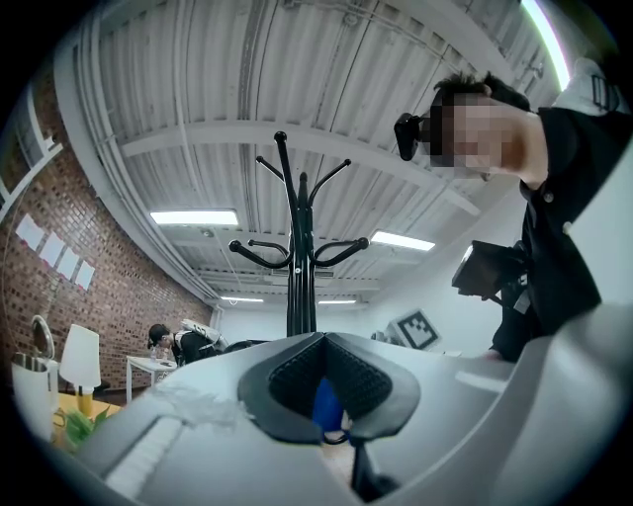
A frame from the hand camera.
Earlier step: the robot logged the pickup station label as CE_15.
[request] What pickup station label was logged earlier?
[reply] CE_15
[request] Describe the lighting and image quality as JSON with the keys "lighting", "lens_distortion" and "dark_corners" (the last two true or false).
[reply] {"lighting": "bright indoor ceiling lights", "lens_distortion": true, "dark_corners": true}
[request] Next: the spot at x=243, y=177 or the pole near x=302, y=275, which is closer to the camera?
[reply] The pole near x=302, y=275.
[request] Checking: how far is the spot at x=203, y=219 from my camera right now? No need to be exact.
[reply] Approx. 4 feet.
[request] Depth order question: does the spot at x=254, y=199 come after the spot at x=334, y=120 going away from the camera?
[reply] Yep.
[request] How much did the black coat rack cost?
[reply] Can't tell from the photo.
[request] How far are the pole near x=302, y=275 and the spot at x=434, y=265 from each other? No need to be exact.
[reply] Approx. 12 feet.
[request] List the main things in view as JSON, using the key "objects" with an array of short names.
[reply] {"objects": ["black coat rack", "people", "brick wall", "ceiling lights", "white lampshade", "round mirror", "green leaves", "white table", "papers on the wall", "black and white square marker"]}
